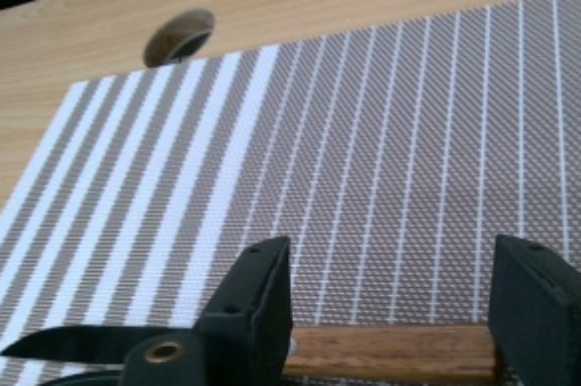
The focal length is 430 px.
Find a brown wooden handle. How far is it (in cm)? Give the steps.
Location: (412, 353)
Edge pixels: (393, 327), (393, 381)
Apparent size = 381 − 327 = 54 px
Real size ≈ 1.5 cm
Depth = focal length × real size / apparent size = 430 × 1.5 / 54 = 11.9 cm
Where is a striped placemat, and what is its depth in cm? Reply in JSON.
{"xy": [394, 142], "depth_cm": 16.8}
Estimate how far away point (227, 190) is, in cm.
18.6
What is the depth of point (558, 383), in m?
0.07
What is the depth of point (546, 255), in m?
0.09
